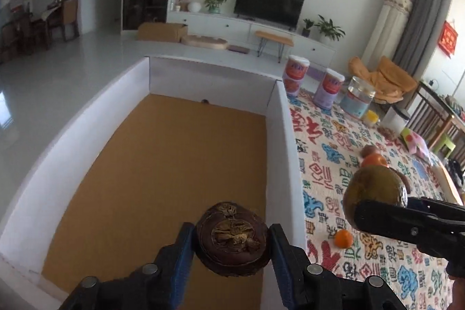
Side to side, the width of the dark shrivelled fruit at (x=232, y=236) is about 3.6 centimeters.
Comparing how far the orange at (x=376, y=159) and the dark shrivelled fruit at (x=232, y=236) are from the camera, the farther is the orange.
